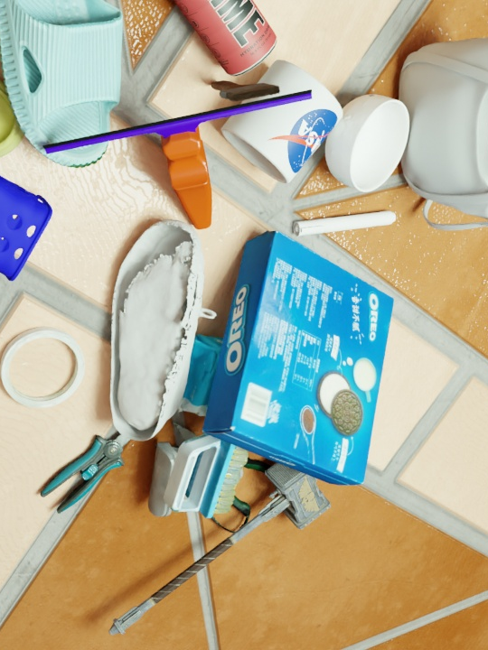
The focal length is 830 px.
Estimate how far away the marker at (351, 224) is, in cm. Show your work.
Opposite edges: (292, 229), (397, 216)
Actual span across the view ≈ 12.5 cm
Span in pixels = √((397 - 292)² + (229 - 216)²) = 106 px
Depth = focal length × actual span / span in pixels = 830 × 12.5 / 106 = 97.9 cm
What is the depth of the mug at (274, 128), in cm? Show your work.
Opposite edges: (316, 79), (249, 162)
Actual span across the view ≈ 11.2 cm
Span in pixels = √((316 - 249)² + (162 - 79)²) = 107 px
Depth = focal length × actual span / span in pixels = 830 × 11.2 / 107 = 86.9 cm
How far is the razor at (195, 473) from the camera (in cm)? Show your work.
Opposite edges: (153, 476), (241, 475)
Actual span across the view ≈ 10.7 cm
Span in pixels = √((241 - 153)² + (476 - 475)²) = 88 px
Depth = focal length × actual span / span in pixels = 830 × 10.7 / 88 = 100.9 cm
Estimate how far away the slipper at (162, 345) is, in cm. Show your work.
Opposite edges: (158, 221), (153, 436)
Actual span across the view ≈ 23.7 cm
Span in pixels = √((158 - 153)² + (436 - 221)²) = 215 px
Depth = focal length × actual span / span in pixels = 830 × 23.7 / 215 = 91.5 cm
